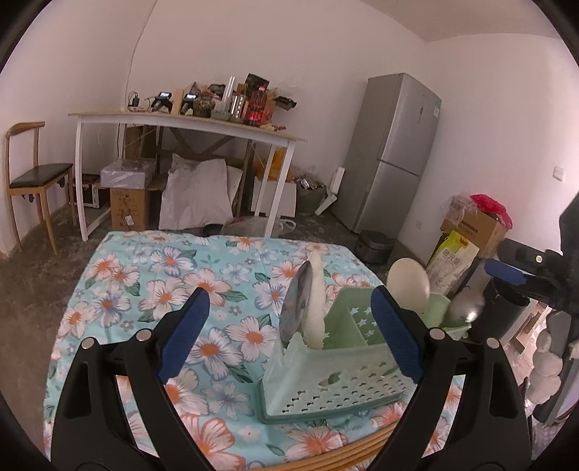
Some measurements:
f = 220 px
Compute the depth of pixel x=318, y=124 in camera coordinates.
2065 mm.
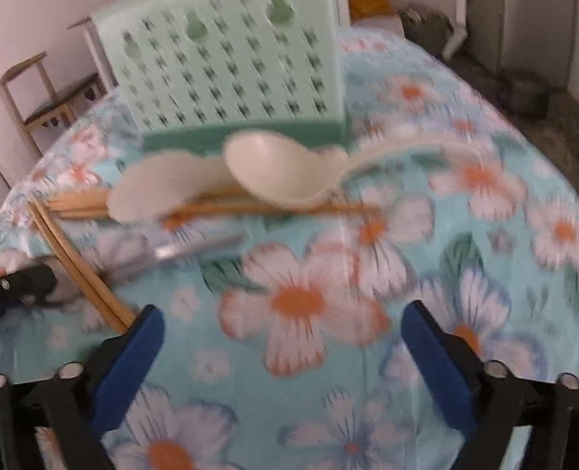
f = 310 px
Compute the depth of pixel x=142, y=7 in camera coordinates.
153 mm.
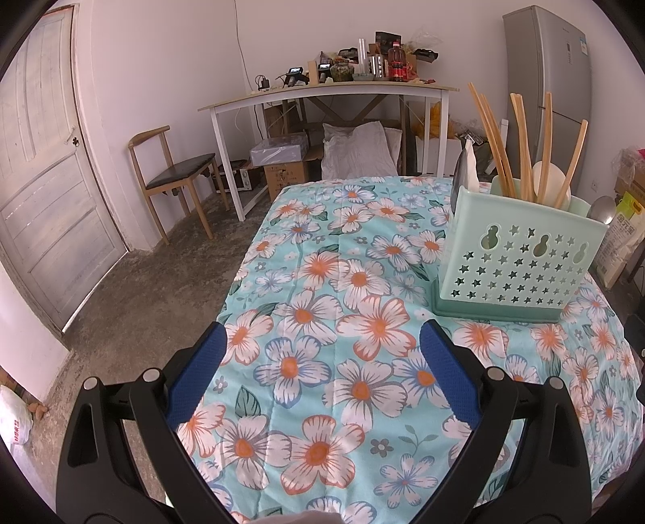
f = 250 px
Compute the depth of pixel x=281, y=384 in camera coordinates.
193 mm.
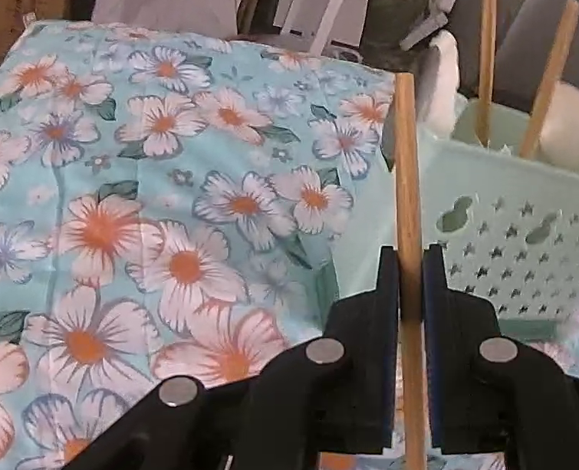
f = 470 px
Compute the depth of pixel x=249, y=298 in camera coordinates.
257 mm.
